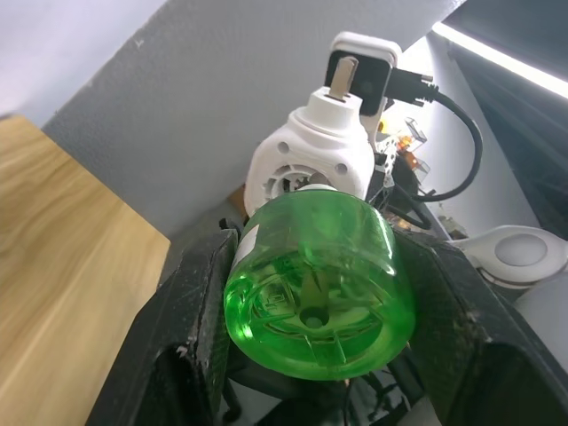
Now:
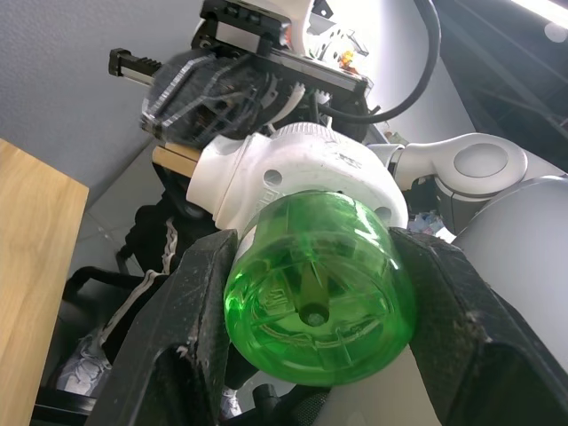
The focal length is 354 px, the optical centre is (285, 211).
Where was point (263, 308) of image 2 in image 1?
moved
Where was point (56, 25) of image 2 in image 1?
[169, 108]
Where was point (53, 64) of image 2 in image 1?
[159, 137]
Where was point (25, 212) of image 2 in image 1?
[124, 256]
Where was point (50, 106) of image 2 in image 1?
[148, 169]
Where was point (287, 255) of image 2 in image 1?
moved
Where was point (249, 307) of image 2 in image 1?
moved
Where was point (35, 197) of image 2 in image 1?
[132, 244]
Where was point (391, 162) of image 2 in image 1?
hidden
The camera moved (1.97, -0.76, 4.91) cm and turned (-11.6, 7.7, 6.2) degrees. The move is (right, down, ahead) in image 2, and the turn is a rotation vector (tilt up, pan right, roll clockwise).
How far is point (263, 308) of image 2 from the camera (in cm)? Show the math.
Same point in image 1: it moved, so can't triangulate
Estimated depth ≈ 7.8 cm
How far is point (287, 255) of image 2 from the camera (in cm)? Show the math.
Same point in image 1: it moved, so can't triangulate
Estimated depth ≈ 7.4 cm
